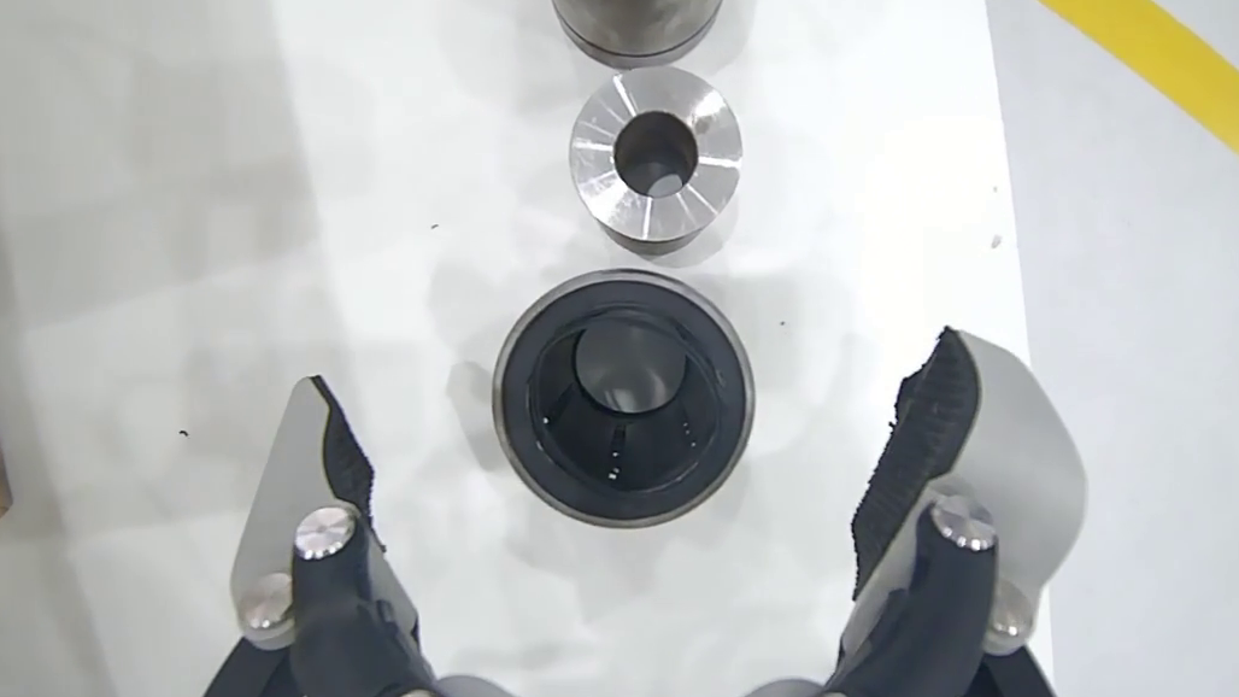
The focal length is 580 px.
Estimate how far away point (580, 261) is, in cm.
17.6
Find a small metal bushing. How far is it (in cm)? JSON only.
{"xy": [653, 142], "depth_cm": 12.8}
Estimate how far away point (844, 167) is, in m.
0.17
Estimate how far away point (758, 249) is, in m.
0.17
